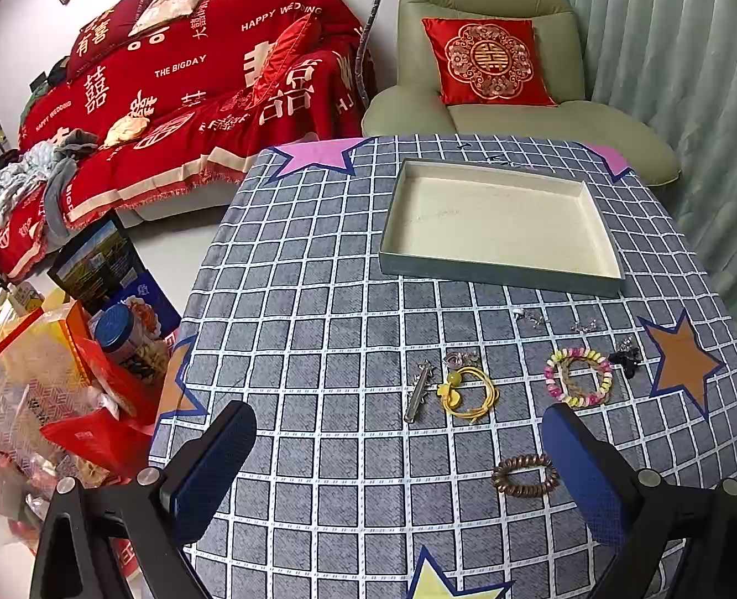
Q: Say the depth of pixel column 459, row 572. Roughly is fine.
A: From where the picture was taken, pixel column 459, row 572 is about 20 centimeters away.
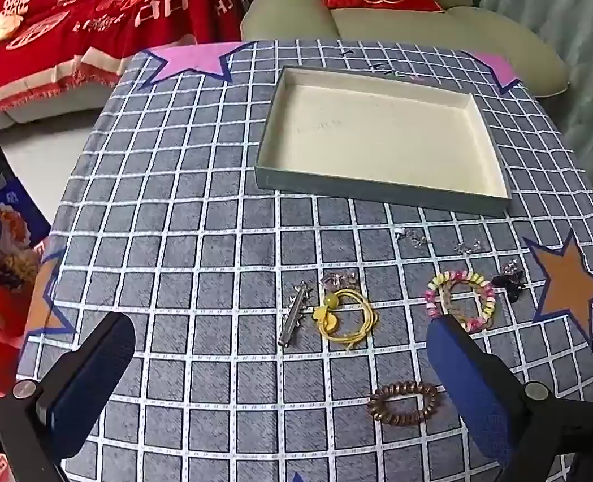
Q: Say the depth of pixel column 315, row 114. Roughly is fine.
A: From where the picture was taken, pixel column 315, row 114 is about 44 centimeters away.
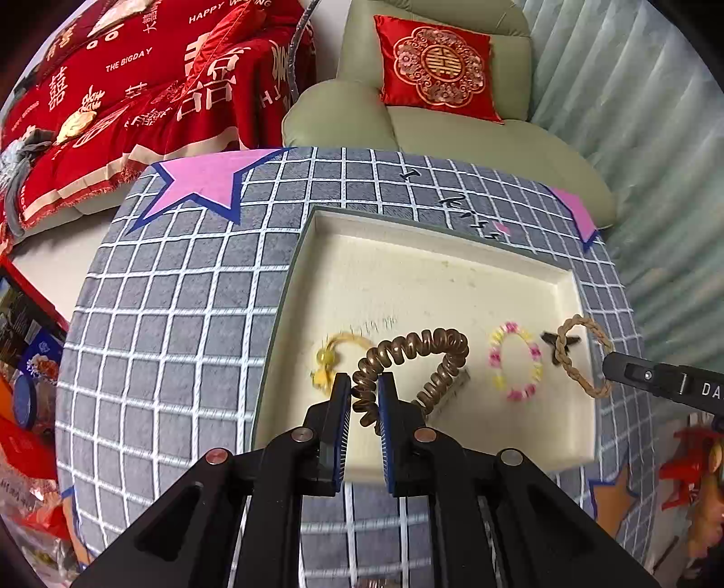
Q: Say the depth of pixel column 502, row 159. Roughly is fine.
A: From where the picture was taken, pixel column 502, row 159 is about 58 centimeters away.
